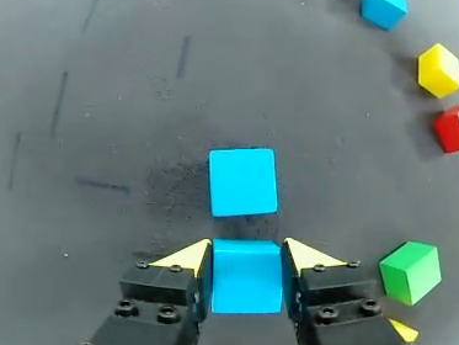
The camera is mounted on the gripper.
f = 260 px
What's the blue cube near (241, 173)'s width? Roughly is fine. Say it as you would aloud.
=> Three centimetres.
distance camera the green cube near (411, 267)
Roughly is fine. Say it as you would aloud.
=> Twelve centimetres.
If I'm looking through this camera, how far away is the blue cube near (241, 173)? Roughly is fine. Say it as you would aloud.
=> Twelve centimetres.
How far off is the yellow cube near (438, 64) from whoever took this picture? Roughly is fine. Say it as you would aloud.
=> Sixteen centimetres.
